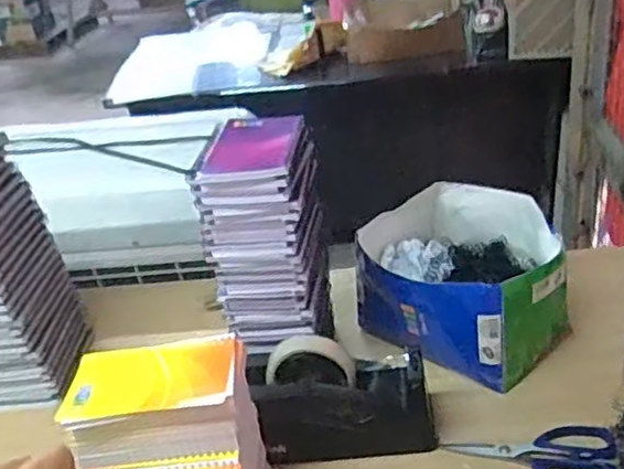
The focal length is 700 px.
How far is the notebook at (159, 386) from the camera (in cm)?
56.6
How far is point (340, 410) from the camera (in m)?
0.653
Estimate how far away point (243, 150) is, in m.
0.673
